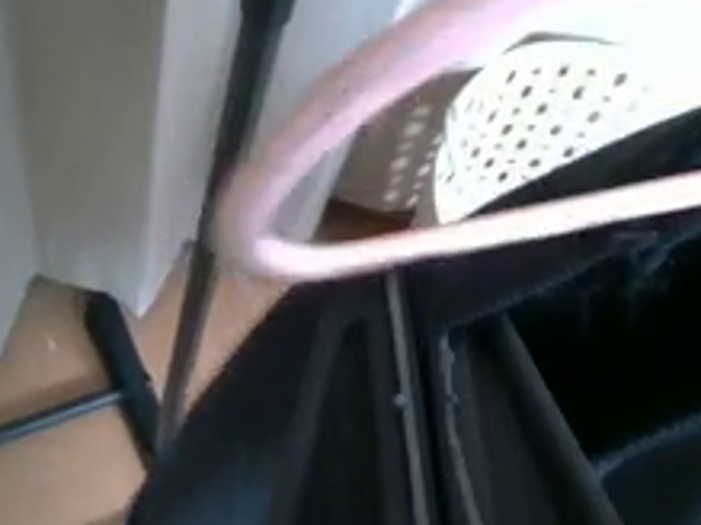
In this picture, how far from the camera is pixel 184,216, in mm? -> 1084 mm.
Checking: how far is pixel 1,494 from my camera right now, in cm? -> 109.4 cm.
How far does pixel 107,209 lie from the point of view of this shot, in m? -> 1.033 m.
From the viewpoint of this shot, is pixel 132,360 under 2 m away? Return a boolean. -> True
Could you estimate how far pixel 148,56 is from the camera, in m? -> 0.817 m.
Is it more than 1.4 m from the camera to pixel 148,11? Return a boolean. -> False
